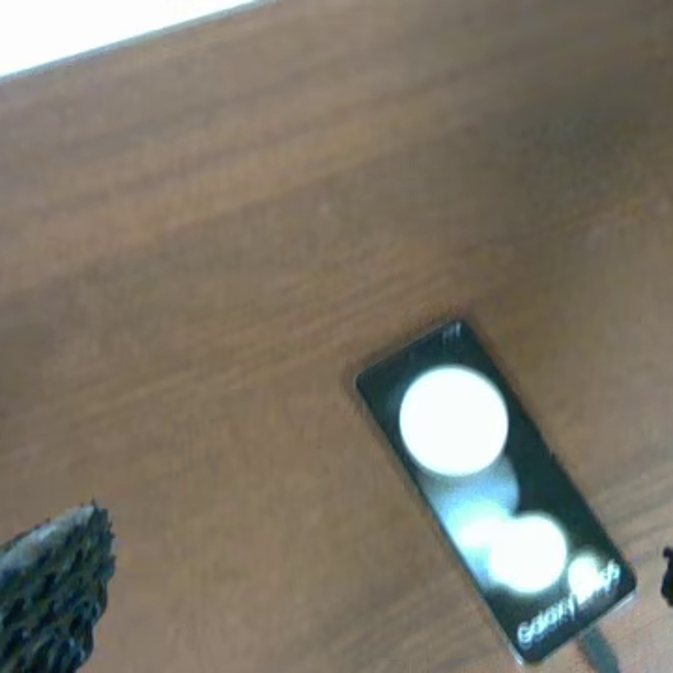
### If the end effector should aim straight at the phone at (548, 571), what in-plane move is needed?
right by 7.1cm, then down by 15.9cm

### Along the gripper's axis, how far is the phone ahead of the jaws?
14.4cm

